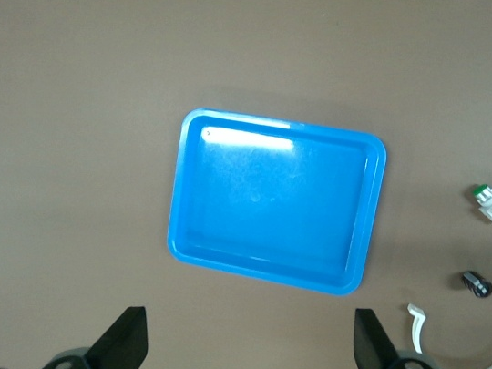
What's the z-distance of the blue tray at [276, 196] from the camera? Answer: 600mm.
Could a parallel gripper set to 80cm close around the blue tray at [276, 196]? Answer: Yes.
